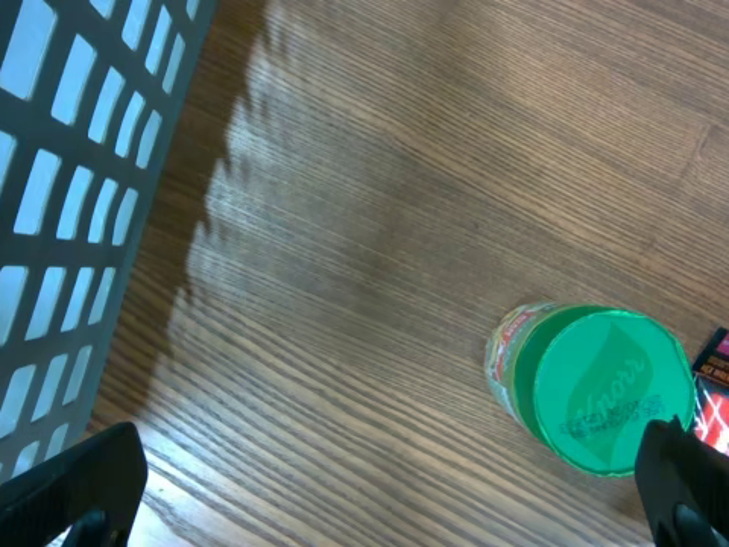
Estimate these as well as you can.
> How much farther from the camera is the surface at (386, 75) than the surface at (556, 427), in m? Digits only.
0.093
> The surface at (43, 333) from the surface at (716, 479), distance, in m? Digits only.
0.205
> How far is the surface at (43, 333) from where the picture was taken, in m? Digits only.
0.185
> Which object has the greater depth, the surface at (29, 149) or the surface at (716, 479)?
surface at (29, 149)
> Can you tell how far the surface at (26, 140) is from the camera, in m? Digits only.
0.146
> Checking: how far is the surface at (119, 249) from my camera right now, in m? Digits only.
0.232
